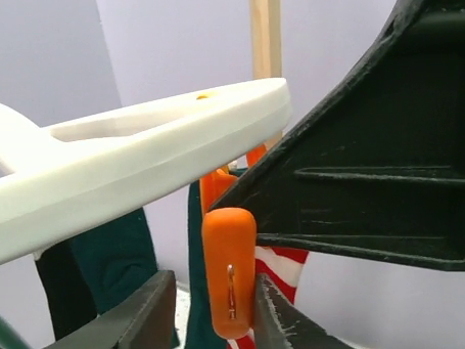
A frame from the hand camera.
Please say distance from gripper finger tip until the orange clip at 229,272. 0.9 in.
